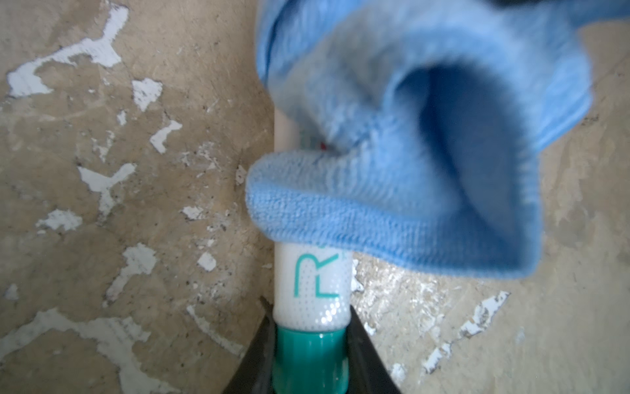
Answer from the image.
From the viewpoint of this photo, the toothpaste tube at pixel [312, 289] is seven centimetres away.
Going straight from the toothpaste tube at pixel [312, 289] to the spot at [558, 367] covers fifteen centimetres.
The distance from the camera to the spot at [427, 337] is eleven centimetres.
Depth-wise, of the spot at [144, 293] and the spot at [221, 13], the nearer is the spot at [144, 293].
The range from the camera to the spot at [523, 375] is eleven centimetres.
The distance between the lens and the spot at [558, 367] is twelve centimetres.
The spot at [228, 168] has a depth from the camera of eleven centimetres.
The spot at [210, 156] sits eleven centimetres from the camera.
